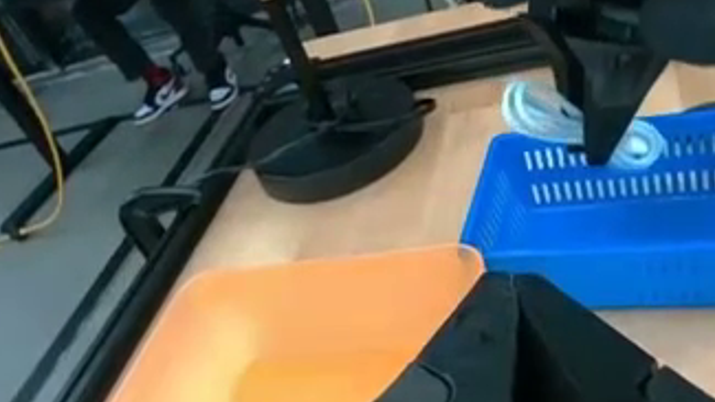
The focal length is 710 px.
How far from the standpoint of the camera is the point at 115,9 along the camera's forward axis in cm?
275.3

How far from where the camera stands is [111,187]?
2.863 meters

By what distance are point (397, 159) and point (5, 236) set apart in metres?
2.656

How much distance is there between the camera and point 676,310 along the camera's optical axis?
363 millimetres

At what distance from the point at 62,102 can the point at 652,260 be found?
3913 mm

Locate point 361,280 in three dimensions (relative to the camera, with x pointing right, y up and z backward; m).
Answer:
(0.004, -0.043, -0.396)

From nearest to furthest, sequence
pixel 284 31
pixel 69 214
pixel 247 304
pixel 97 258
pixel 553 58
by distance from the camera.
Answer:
pixel 553 58, pixel 247 304, pixel 284 31, pixel 97 258, pixel 69 214

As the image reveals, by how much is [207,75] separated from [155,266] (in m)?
2.533

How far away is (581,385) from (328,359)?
373 mm

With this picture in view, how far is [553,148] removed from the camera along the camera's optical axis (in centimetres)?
43.8

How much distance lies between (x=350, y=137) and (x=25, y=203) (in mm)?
2747

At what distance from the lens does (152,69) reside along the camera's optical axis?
2998mm

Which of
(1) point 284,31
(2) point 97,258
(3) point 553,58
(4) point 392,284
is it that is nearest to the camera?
(3) point 553,58

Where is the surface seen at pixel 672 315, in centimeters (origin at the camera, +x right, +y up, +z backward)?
(16.7, -6.1, -36.3)

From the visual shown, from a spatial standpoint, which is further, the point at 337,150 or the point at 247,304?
the point at 337,150

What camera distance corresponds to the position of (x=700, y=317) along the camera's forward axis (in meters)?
0.355

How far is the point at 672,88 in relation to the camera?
52.2 cm

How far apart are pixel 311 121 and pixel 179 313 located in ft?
0.786

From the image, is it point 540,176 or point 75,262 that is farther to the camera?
point 75,262

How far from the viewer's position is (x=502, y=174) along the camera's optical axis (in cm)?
44.2

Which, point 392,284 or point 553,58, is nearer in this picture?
point 553,58

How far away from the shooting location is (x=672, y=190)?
0.421 m

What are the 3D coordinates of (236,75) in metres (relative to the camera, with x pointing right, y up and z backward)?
(-0.518, 0.550, -3.173)
